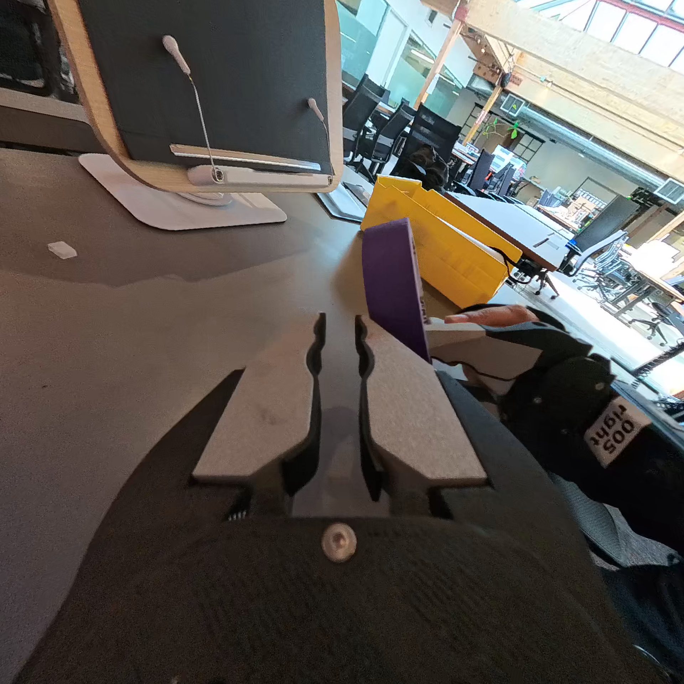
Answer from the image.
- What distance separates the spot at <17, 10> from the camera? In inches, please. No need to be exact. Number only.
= 40
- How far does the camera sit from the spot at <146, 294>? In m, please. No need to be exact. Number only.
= 0.25
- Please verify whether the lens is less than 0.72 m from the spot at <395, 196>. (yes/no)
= Yes.
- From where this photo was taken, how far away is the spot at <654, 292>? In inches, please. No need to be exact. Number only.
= 180
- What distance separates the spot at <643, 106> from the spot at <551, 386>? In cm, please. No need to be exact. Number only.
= 767
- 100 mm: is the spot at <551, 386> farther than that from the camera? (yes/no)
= Yes.
